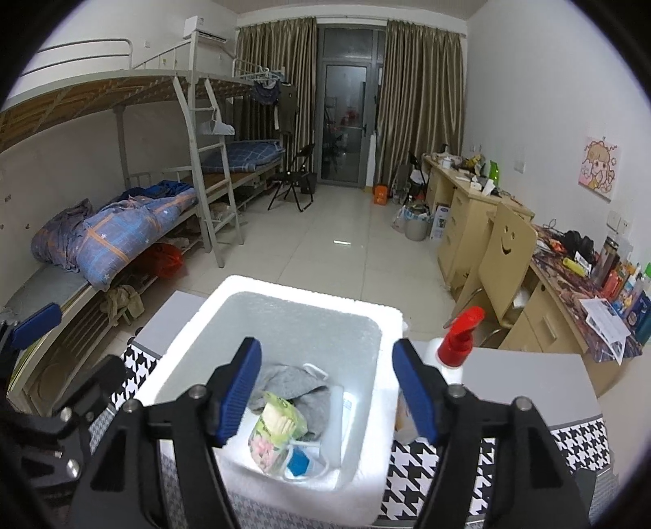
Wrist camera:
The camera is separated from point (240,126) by 125 in.
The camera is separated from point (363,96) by 111 in.
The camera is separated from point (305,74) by 103 in.
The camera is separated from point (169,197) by 55 in.
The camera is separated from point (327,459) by 8 in.
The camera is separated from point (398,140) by 115 in.
